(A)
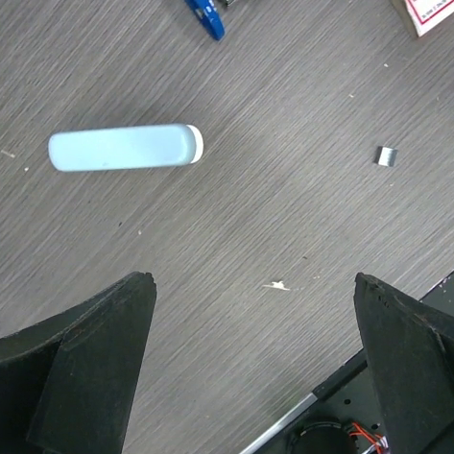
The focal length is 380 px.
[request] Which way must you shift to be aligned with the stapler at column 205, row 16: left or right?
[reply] left
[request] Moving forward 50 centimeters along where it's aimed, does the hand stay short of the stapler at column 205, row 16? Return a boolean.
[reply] false
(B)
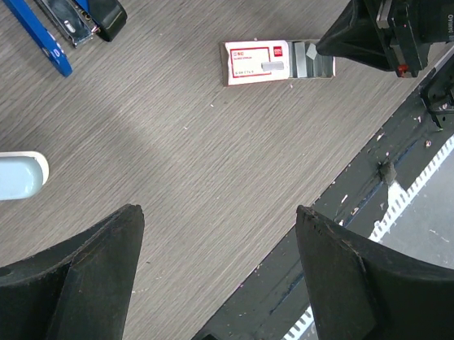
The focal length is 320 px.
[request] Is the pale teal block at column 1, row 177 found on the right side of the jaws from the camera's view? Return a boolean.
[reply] false
